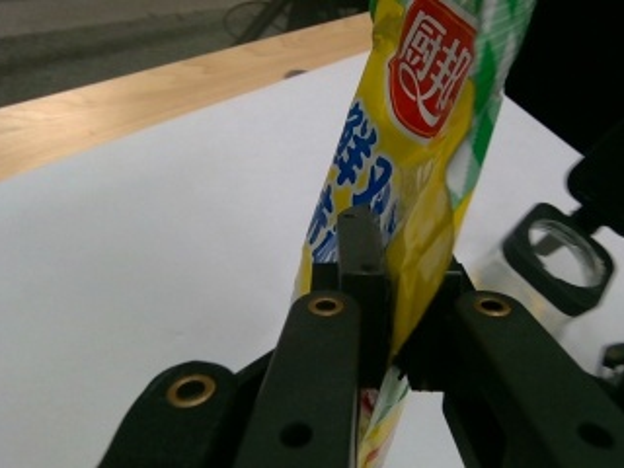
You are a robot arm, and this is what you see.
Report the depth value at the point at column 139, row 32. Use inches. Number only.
59.2
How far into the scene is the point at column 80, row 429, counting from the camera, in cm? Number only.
22.9
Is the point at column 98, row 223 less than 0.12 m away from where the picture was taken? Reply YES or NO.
NO.
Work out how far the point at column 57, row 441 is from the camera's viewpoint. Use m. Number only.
0.224
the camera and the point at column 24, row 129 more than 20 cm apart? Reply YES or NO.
YES.
